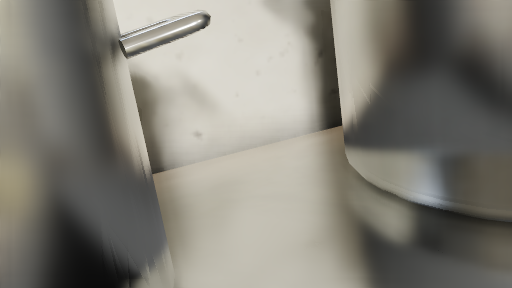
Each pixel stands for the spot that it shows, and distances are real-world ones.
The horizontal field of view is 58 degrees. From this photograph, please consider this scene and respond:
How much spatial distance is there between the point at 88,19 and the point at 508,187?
0.247m

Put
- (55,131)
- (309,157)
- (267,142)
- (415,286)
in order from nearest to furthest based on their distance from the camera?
(55,131) < (415,286) < (309,157) < (267,142)

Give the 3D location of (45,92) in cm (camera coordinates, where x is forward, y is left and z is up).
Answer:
(16.3, 7.4, 1.8)

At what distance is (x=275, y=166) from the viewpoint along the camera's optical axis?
45.1 centimetres

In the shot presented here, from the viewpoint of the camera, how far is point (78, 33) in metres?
0.180

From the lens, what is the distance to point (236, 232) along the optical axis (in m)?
0.328

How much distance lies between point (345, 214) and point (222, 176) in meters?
0.152

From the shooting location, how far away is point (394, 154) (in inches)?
12.87

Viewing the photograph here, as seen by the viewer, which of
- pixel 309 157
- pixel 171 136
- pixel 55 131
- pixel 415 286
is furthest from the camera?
pixel 171 136

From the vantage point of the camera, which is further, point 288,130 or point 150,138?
point 288,130

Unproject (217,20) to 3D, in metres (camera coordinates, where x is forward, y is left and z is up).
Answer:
(0.485, 0.040, 0.130)

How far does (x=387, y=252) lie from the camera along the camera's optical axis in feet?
0.899

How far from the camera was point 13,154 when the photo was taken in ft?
0.500

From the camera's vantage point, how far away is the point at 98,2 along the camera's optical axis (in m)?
0.200

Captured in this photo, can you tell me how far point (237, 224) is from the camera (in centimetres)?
34.0

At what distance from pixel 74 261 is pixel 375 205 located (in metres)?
0.225

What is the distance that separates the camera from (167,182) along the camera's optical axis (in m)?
0.453

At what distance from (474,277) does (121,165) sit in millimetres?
186

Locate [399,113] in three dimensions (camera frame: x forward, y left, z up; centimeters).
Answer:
(31.2, -9.7, 2.1)

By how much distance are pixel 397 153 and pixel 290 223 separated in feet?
0.295

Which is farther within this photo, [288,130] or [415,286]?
[288,130]

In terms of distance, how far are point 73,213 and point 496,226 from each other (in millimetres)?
244

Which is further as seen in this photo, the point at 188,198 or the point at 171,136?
the point at 171,136
